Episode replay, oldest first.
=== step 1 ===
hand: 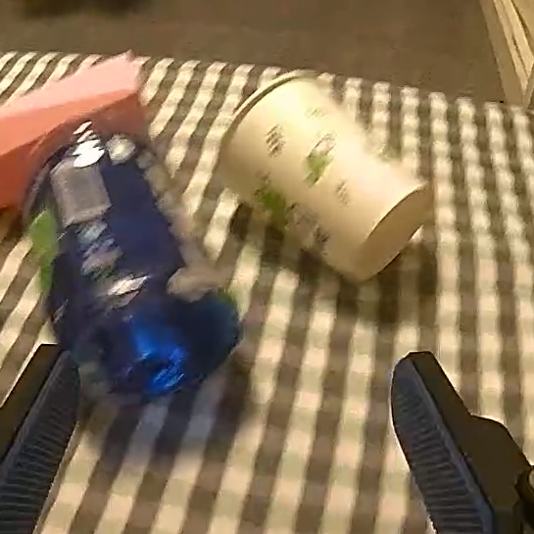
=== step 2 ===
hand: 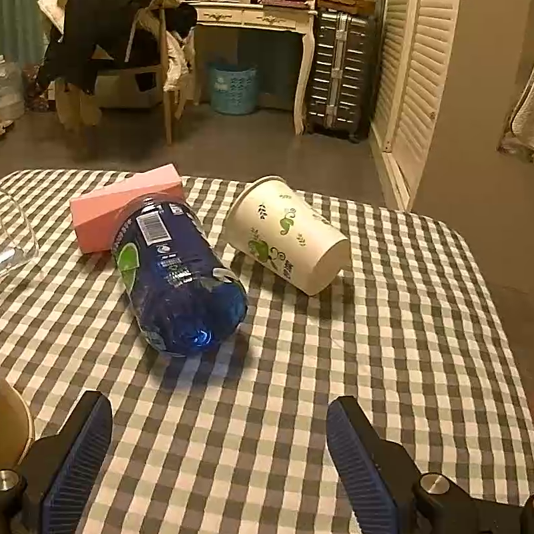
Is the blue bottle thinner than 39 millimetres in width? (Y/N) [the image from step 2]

N

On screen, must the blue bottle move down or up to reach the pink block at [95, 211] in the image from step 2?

up

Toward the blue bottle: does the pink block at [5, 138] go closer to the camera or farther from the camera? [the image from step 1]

closer

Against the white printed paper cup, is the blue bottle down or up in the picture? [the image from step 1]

down

